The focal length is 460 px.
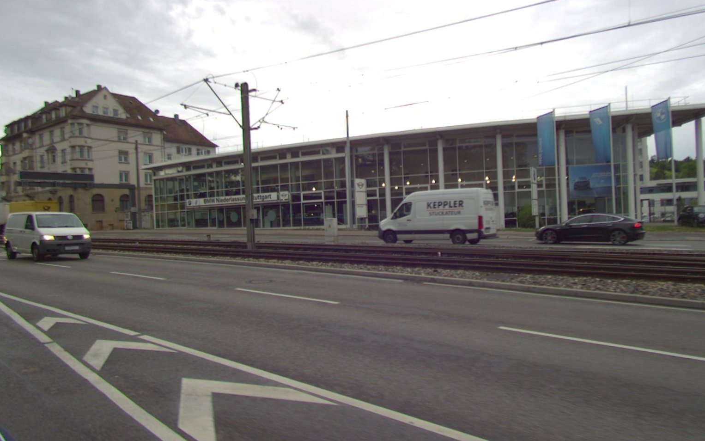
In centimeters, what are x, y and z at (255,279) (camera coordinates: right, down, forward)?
(-241, 144, 1166)

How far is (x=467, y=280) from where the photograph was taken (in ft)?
33.7

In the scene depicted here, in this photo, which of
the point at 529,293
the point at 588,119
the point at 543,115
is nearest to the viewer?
the point at 529,293

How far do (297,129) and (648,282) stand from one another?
18.7 m

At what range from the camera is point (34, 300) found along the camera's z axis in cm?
904

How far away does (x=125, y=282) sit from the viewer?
1155 cm

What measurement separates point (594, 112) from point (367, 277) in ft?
87.1

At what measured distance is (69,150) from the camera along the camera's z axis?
7018 cm

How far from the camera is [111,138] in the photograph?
72854 mm

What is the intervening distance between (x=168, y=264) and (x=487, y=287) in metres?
11.4

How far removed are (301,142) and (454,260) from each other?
112 feet

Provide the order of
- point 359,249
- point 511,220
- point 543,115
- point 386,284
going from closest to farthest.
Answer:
point 386,284, point 359,249, point 511,220, point 543,115

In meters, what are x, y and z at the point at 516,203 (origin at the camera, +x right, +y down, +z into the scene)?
(7.49, -0.76, 20.74)

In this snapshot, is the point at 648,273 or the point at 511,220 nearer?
the point at 648,273

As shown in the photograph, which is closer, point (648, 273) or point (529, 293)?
point (529, 293)

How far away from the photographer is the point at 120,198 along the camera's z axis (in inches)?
2914

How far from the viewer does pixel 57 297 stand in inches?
375

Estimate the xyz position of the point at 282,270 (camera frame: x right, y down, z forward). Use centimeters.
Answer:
(-206, 144, 1383)

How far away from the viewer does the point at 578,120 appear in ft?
122

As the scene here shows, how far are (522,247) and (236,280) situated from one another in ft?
36.8

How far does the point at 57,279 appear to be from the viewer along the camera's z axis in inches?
489

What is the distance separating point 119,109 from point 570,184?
219ft

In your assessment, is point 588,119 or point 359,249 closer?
point 359,249
